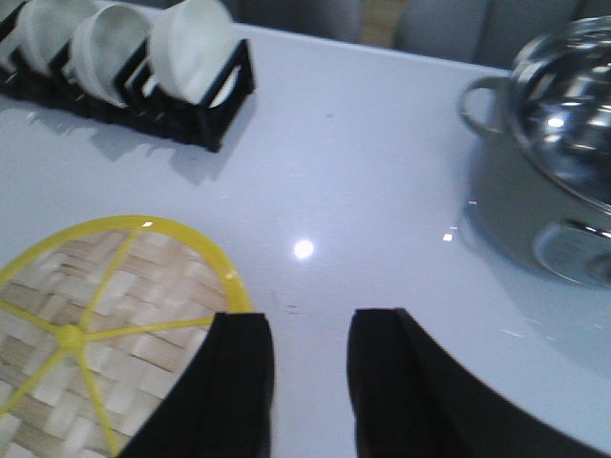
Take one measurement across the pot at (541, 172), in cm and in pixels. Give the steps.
Actual span ≈ 21.1 cm
Edges: (535, 40), (535, 267)
Span in pixels = 267 - 40 = 227 px
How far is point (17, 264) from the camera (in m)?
0.367
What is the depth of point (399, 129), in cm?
59.1
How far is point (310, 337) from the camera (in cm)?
46.2
